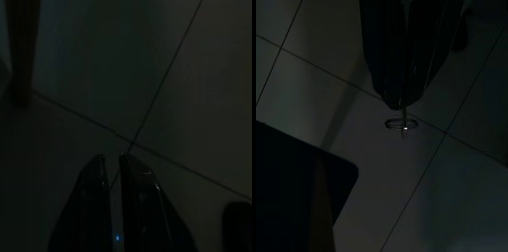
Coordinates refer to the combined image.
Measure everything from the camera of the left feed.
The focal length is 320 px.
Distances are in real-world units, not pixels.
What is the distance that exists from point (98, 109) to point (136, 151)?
0.128 meters

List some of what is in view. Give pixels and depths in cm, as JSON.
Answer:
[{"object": "wooden table leg", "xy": [23, 13], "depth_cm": 43.3}]

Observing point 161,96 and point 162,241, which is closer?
point 162,241

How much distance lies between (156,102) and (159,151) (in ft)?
0.371

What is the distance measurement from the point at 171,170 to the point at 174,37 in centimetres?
31.9

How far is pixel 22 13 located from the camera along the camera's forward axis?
43.3 centimetres

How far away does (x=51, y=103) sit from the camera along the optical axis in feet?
2.377

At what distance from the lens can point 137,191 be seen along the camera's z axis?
8.8 centimetres

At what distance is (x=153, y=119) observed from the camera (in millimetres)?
738

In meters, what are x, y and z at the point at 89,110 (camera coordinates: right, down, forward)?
(-0.084, -0.036, 0.730)

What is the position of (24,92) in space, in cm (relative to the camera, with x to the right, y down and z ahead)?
(-21.5, -7.1, 66.9)

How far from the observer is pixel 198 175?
2.350 ft

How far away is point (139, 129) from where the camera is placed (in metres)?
0.729

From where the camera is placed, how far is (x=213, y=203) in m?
0.705

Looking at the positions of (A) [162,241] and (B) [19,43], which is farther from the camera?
(B) [19,43]

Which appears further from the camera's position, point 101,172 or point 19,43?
point 19,43

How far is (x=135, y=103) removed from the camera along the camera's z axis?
2.438 ft

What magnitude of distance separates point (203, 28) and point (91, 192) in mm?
795
